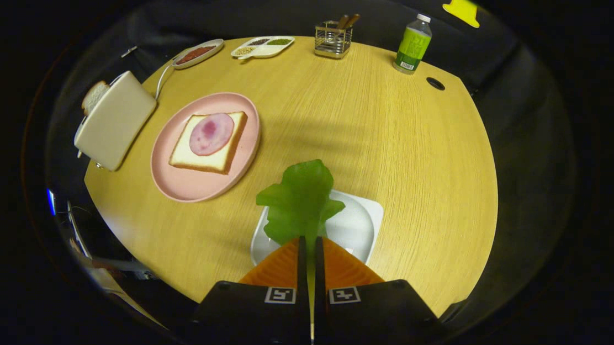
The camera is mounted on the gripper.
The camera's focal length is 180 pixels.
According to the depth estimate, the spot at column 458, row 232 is 18.6 cm from the camera.
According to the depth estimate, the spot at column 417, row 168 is 23.3 cm from the camera.
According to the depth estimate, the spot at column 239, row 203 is 22.4 cm from the camera.
